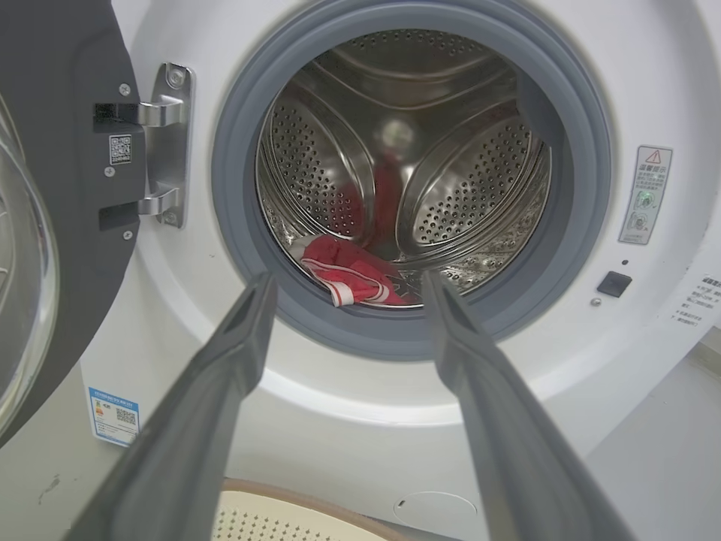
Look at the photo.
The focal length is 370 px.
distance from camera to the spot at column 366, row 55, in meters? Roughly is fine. 0.59 meters
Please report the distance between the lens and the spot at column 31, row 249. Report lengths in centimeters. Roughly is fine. 17 centimeters
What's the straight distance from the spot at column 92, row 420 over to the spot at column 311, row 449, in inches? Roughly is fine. 12 inches
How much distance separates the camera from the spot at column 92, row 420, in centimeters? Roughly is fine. 50 centimeters
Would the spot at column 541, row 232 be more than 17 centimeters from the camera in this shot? yes
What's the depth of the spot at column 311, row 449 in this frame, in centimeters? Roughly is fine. 48 centimeters
